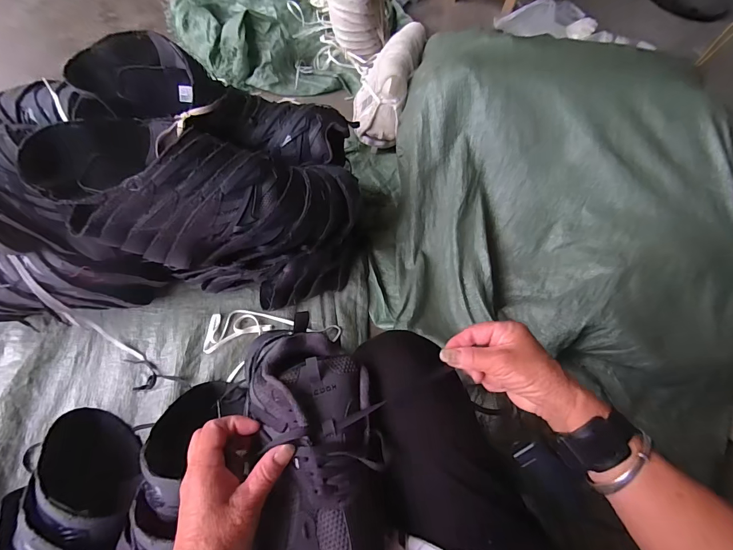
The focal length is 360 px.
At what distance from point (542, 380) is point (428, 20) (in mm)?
1667

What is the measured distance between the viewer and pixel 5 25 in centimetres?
116.9

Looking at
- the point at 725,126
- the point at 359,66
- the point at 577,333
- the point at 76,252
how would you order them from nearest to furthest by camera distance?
the point at 76,252, the point at 577,333, the point at 725,126, the point at 359,66

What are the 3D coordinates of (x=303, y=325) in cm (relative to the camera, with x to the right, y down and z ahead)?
(-7.0, 5.6, 40.4)

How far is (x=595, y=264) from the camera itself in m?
0.785

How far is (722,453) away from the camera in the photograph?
78.2 centimetres

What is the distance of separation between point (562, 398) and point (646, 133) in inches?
31.52

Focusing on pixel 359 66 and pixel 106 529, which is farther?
pixel 359 66

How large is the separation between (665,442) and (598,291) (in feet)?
1.230

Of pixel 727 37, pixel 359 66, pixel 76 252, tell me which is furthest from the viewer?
pixel 727 37

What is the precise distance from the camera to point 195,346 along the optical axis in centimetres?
74.8

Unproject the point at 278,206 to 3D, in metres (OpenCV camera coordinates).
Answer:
(-0.135, -0.106, 0.557)

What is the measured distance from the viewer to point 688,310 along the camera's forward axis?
0.748 meters

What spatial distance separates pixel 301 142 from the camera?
65.2 cm

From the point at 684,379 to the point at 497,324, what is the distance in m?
0.671

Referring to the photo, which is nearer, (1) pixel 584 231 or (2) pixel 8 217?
(2) pixel 8 217

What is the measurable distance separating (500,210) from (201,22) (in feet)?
3.740

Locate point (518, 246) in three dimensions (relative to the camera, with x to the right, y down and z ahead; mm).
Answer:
(360, -68, 855)

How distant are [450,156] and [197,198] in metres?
0.584

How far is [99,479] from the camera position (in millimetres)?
610

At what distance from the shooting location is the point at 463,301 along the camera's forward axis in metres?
0.772

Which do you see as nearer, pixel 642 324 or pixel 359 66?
pixel 642 324

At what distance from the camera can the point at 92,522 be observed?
51.6cm
